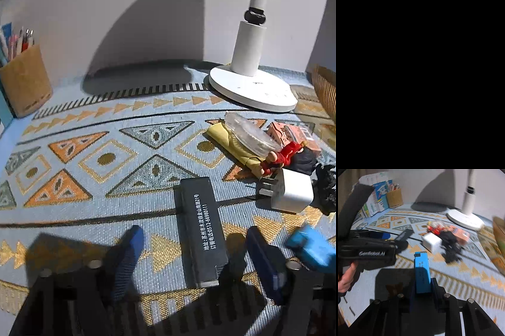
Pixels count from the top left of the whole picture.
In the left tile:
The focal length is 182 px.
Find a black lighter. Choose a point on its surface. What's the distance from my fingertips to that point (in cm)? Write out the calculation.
Where the fingertips would meet: at (193, 228), depth ≈ 13.1 cm
Black lighter: at (200, 229), depth ≈ 11.9 cm
Forward = object depth - fingertip depth = 11.9 - 13.1 = -1.2 cm
Right of the fingertips ≈ 0.5 cm
Down from the fingertips ≈ -0.2 cm
Distance = √(forward² + right² + down²) = √((-1.2)² + 0.5² + (-0.2)²) = 1.3 cm
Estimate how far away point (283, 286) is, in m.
0.063
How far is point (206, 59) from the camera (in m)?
0.309
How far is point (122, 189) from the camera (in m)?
0.143
